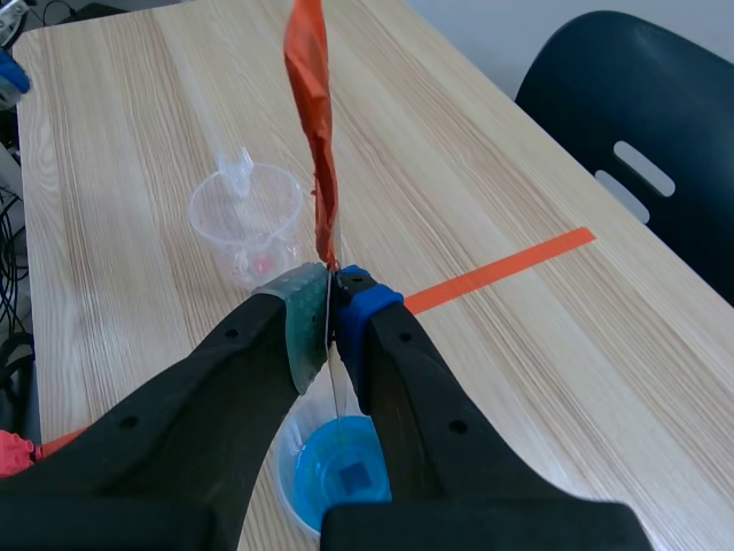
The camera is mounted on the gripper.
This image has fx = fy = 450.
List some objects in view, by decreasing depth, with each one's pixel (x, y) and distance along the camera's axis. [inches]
- dark blue chair: [603, 79]; 24.8 in
- orange tape strip: [424, 300]; 16.5 in
- clear plastic cup: [248, 212]; 16.5 in
- orange tape strip: [47, 449]; 13.2 in
- clear plastic cup: [321, 463]; 12.7 in

